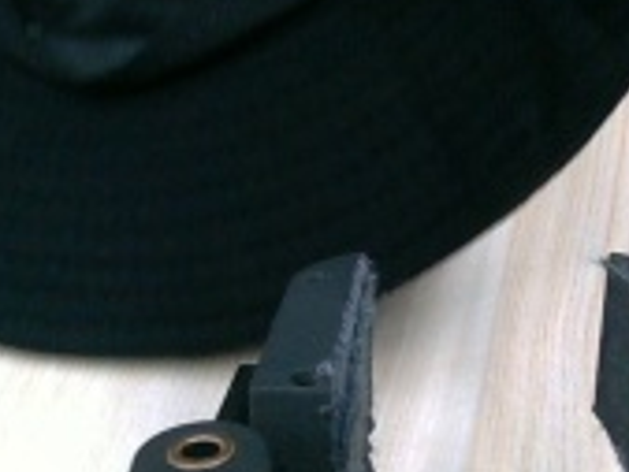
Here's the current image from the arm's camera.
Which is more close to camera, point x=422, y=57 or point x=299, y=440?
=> Point x=299, y=440
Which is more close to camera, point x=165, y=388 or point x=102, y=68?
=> Point x=165, y=388
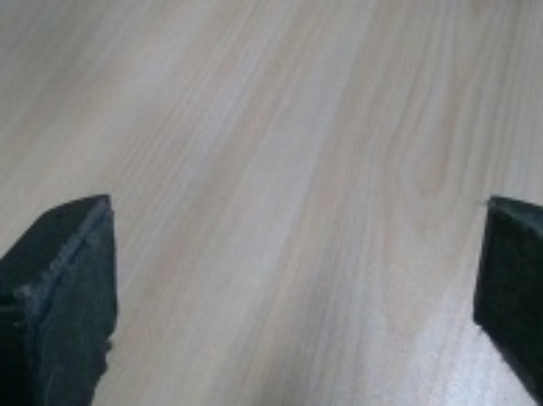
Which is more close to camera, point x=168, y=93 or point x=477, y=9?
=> Point x=168, y=93
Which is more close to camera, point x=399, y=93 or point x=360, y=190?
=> Point x=360, y=190
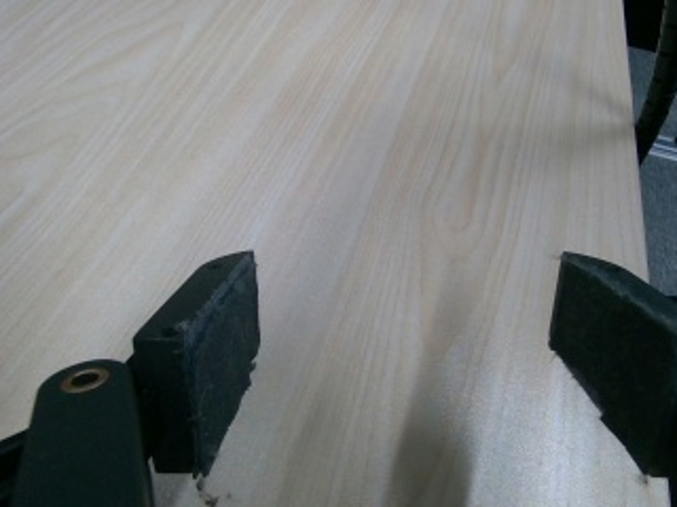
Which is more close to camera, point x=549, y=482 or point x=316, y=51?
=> Point x=549, y=482
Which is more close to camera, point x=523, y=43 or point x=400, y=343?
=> Point x=400, y=343
